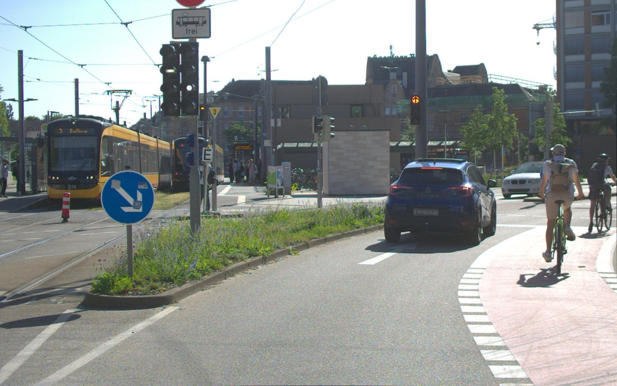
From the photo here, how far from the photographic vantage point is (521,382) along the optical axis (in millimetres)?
7971

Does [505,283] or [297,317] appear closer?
[297,317]

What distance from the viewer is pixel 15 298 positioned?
12.9 metres

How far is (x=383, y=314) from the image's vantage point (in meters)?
11.3

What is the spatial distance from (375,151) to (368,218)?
947 inches

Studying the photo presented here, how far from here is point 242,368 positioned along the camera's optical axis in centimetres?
845

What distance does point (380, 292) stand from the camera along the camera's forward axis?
13.1m

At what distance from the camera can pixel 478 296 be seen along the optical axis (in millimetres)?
12887

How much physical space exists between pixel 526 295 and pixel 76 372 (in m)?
6.59

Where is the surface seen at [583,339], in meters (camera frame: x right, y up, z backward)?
(2.50, -1.35, -9.92)

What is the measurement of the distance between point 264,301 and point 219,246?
13.9 ft

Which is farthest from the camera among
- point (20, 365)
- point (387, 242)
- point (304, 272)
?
point (387, 242)

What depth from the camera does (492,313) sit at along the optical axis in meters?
11.6

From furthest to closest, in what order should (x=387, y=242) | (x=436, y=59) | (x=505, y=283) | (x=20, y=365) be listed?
(x=436, y=59)
(x=387, y=242)
(x=505, y=283)
(x=20, y=365)

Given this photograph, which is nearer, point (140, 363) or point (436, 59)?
point (140, 363)

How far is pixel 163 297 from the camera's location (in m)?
11.8

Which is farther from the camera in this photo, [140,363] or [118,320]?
[118,320]

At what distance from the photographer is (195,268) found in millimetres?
13282

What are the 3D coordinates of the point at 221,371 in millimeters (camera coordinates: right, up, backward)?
(-640, -1368, -8341)

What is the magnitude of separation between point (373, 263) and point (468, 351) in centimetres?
758

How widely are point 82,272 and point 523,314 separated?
271 inches

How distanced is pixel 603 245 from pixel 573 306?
907cm

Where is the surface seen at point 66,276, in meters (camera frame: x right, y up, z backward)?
(-3.31, -1.19, -15.18)
